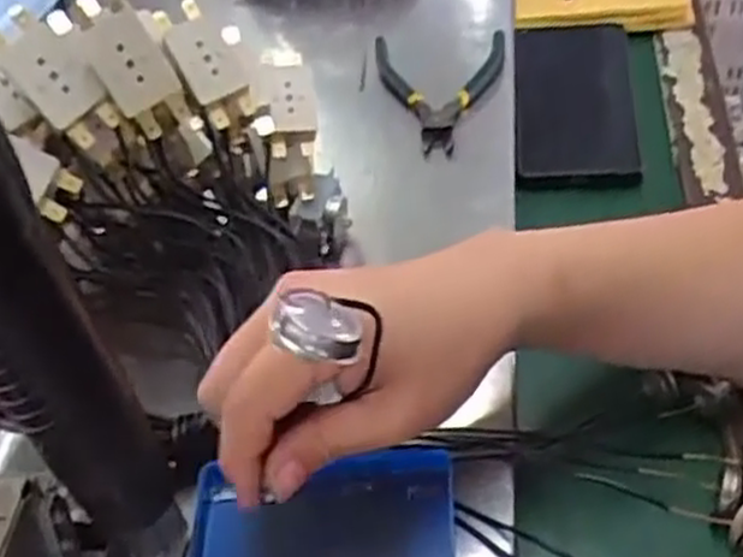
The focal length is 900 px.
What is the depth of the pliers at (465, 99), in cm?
59.2
